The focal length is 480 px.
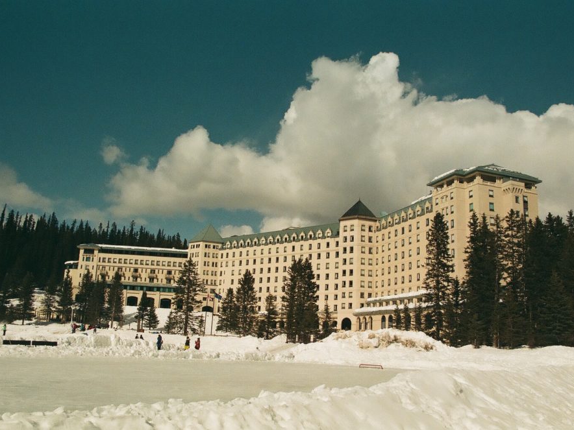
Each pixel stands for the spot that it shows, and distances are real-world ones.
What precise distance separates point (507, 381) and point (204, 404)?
1498 centimetres

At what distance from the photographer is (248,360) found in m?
52.6

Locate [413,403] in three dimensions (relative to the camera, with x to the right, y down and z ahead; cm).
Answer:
(397, 593, 1482)

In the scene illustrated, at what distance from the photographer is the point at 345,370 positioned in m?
41.3

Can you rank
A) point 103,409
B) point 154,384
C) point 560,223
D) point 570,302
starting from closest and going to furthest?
point 103,409, point 154,384, point 570,302, point 560,223

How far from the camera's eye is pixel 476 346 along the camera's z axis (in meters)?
62.9

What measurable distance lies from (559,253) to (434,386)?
215 ft

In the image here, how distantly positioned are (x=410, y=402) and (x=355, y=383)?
39.7 ft

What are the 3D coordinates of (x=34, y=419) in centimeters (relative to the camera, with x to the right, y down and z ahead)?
(-502, 408, 959)

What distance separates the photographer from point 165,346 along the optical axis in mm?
59795

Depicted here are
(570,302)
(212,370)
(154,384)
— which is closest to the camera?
(154,384)

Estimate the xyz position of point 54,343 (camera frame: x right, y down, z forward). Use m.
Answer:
(-26.64, 14.77, 55.38)

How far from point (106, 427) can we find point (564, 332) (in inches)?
2482

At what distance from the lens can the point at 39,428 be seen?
9253 mm

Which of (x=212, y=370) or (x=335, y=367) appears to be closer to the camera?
(x=212, y=370)

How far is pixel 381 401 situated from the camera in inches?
547

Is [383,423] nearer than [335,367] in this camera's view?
Yes

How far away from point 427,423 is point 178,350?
44.7 meters

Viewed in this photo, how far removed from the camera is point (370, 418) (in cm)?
1257

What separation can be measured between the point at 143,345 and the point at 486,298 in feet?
158

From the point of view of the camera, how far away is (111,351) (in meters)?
49.4

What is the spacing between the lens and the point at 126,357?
46.1 meters

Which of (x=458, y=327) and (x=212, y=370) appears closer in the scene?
(x=212, y=370)
